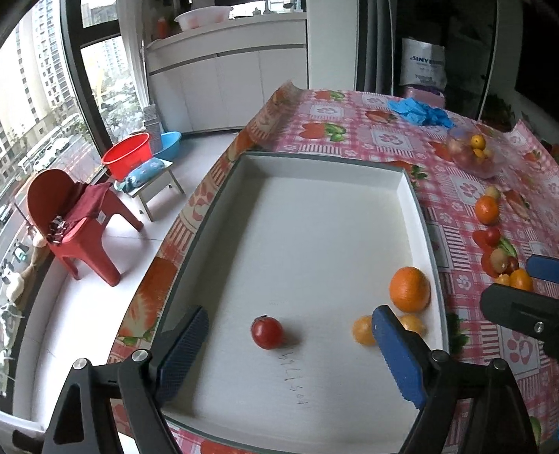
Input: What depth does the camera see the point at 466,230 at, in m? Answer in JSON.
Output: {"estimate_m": 0.226}
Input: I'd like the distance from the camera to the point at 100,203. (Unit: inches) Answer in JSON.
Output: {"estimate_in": 30.9}
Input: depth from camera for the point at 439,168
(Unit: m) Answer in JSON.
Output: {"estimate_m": 0.316}
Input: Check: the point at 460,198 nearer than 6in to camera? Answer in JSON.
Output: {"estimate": false}
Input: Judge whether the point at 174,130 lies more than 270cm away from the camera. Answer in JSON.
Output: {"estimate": false}
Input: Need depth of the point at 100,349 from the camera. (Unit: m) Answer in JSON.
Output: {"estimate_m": 0.653}
